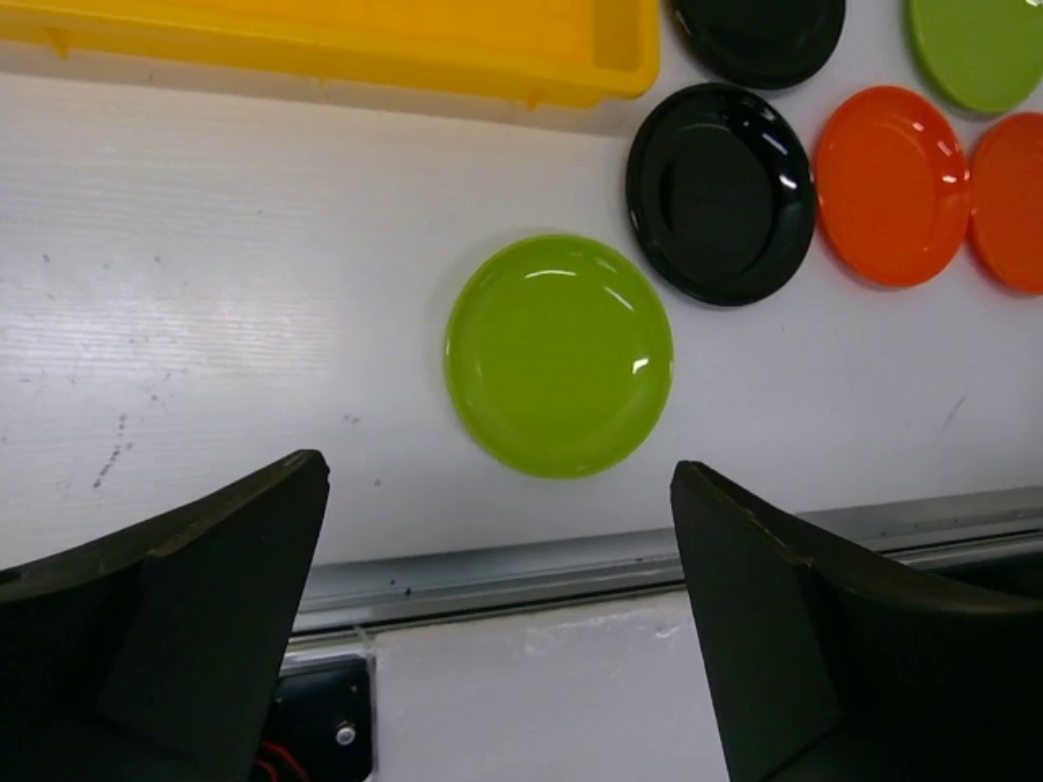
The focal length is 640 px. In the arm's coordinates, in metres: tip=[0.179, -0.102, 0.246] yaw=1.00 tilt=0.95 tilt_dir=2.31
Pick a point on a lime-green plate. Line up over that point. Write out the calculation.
Lime-green plate: pixel (559, 346)
Spot straight below the gripper: (374, 432)
Gap right in the image ≈ 0.113 m
Gap up in the image ≈ 0.055 m
Image right, in the arm's axes = (cos(yaw), sin(yaw)) = (cos(1.00), sin(1.00)) = (0.540, 0.841)
Image up, in the arm's axes = (-sin(yaw), cos(yaw)) = (-0.841, 0.540)
Move = gap right * image right + gap up * image up = 0.113 * (0.540, 0.841) + 0.055 * (-0.841, 0.540) = (0.015, 0.125) m
Target = tip + move = (0.179, -0.102) + (0.015, 0.125) = (0.194, 0.023) m
Length of the move = sqrt(0.015^2 + 0.125^2) = 0.126 m
Lined up already (within 0.02 m)? 0.126 >= 0.02, so no
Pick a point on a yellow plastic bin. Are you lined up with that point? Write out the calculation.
Yellow plastic bin: pixel (476, 57)
Spot straight below the gripper: (374, 432)
Gap right in the image ≈ 0.042 m
Gap up in the image ≈ 0.198 m
Image right, in the arm's axes = (cos(yaw), sin(yaw)) = (cos(1.00), sin(1.00)) = (0.540, 0.841)
Image up, in the arm's axes = (-sin(yaw), cos(yaw)) = (-0.841, 0.540)
Move = gap right * image right + gap up * image up = 0.042 * (0.540, 0.841) + 0.198 * (-0.841, 0.540) = (-0.144, 0.142) m
Target = tip + move = (0.179, -0.102) + (-0.144, 0.142) = (0.035, 0.040) m
Length of the move = sqrt((-0.144)^2 + 0.142^2) = 0.202 m
Lined up (within 0.02 m)? 0.202 >= 0.02, so no
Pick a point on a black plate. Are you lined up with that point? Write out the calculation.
Black plate: pixel (719, 171)
Spot straight below the gripper: (374, 432)
Gap right in the image ≈ 0.231 m
Gap up in the image ≈ 0.180 m
Image right, in the arm's axes = (cos(yaw), sin(yaw)) = (cos(1.00), sin(1.00)) = (0.540, 0.841)
Image up, in the arm's axes = (-sin(yaw), cos(yaw)) = (-0.841, 0.540)
Move = gap right * image right + gap up * image up = 0.231 * (0.540, 0.841) + 0.180 * (-0.841, 0.540) = (-0.027, 0.291) m
Target = tip + move = (0.179, -0.102) + (-0.027, 0.291) = (0.152, 0.189) m
Length of the move = sqrt((-0.027)^2 + 0.291^2) = 0.292 m
Lined up (within 0.02 m)? 0.292 >= 0.02, so no
